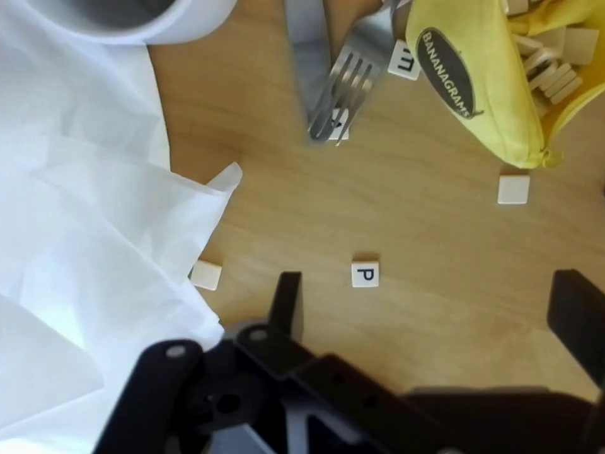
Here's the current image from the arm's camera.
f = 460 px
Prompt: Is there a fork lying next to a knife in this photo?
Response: Yes, a fork and a knife are lying together near the top.

Prompt: How much distance lies between the lettered tile at pixel (x=404, y=60) and the yellow banana bag at pixel (x=471, y=94), point to point, in centimetres? Return JSON.
Response: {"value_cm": 4.9}

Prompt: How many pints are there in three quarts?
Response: Six pints

Prompt: What distance separates the fork at pixel (x=359, y=65) from the camera, in centimetres? Return JSON.
Response: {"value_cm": 26.7}

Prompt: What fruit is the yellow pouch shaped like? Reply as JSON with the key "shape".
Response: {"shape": "banana"}

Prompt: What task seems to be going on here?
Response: Picking up scattered letter tiles

Prompt: Range to the point at (x=112, y=275), in centimetres? Return JSON.
Response: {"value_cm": 27.8}

